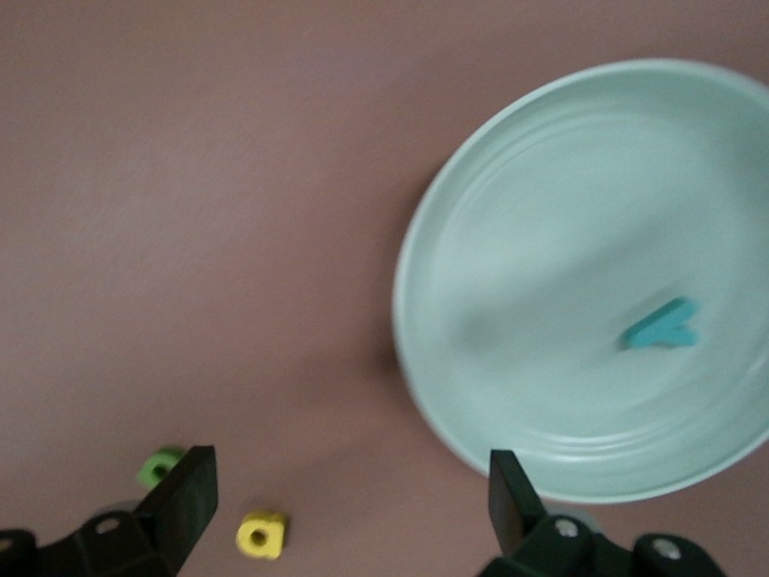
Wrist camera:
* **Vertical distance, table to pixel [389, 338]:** 0.0 centimeters
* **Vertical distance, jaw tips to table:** 7.9 centimeters
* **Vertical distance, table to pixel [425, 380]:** 2.6 centimeters
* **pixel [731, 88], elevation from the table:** 2.4 centimeters
